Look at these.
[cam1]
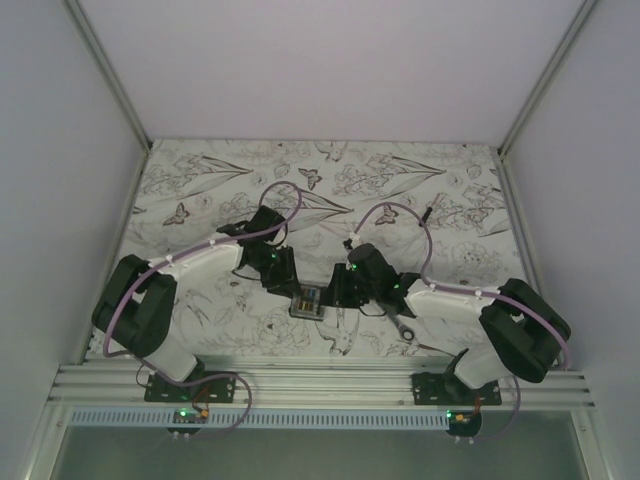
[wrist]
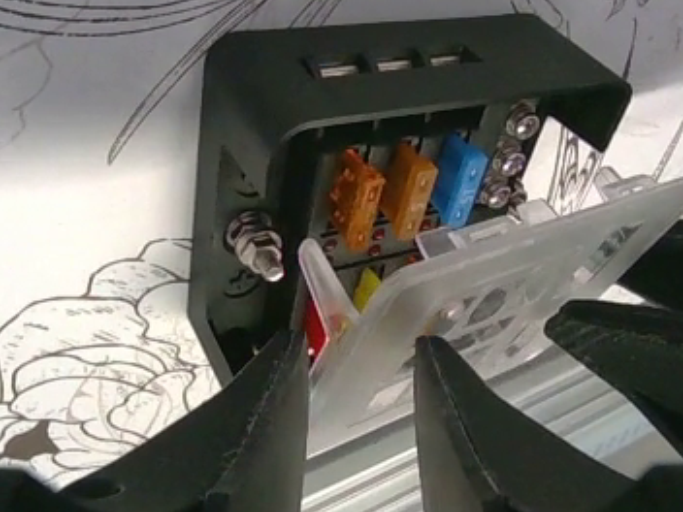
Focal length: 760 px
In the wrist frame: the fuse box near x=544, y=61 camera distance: 16.1 cm
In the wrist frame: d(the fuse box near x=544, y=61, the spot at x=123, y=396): 13.8 cm
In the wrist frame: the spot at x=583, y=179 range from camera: 24.6 cm
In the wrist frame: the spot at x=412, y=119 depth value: 14.9 cm
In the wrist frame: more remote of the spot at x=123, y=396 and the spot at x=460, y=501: the spot at x=123, y=396
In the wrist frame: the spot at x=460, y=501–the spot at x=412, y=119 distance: 9.1 cm
